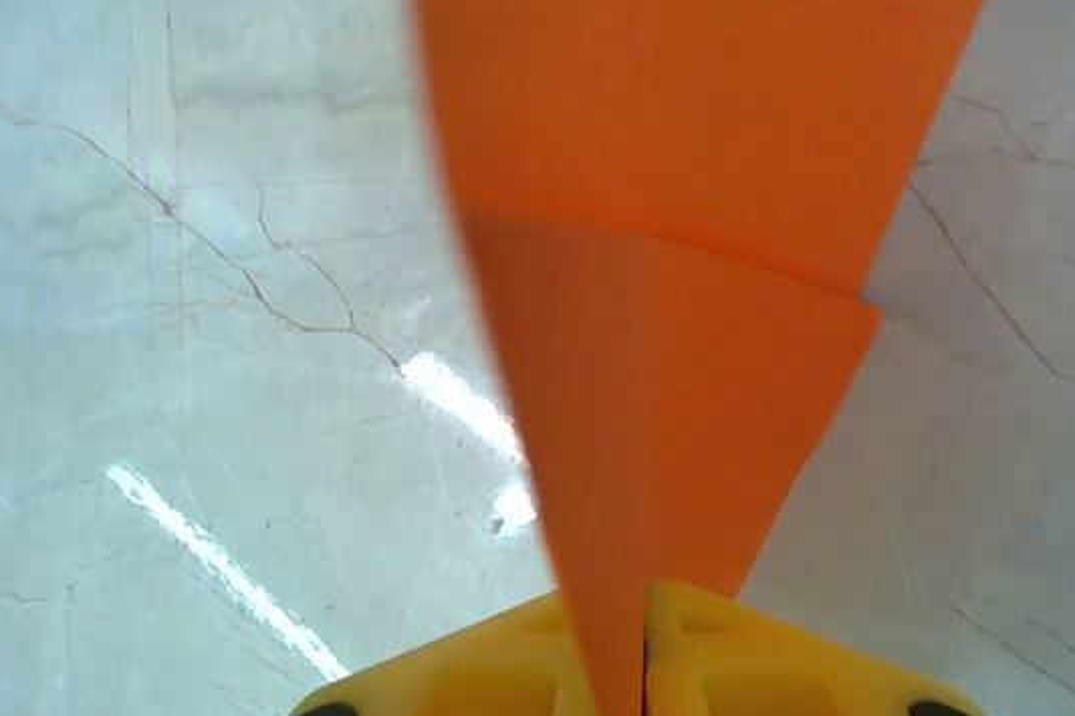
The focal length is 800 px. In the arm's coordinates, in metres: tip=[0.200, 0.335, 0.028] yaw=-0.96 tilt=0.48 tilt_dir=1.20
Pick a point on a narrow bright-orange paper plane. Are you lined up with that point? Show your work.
Narrow bright-orange paper plane: pixel (692, 41)
Where the gripper would land: (656, 581)
Gap right in the picture ≈ 0.005 m
Gap up in the picture ≈ 0.070 m
Picture right, in the arm's axes = (cos(yaw), sin(yaw)) = (cos(-0.96), sin(-0.96)) = (0.574, -0.819)
Picture up, in the arm's axes = (-sin(yaw), cos(yaw)) = (0.819, 0.574)
Move = gap right × picture right + gap up × picture up = 0.005 × (0.574, -0.819) + 0.070 × (0.819, 0.574) = (0.060, 0.036) m
Target = tip + move = (0.200, 0.335) + (0.060, 0.036) = (0.260, 0.371) m
Length of the move = √(0.060² + 0.036²) = 0.070 m
Lined up (within 0.02 m)? 0.070 ≥ 0.02, so no
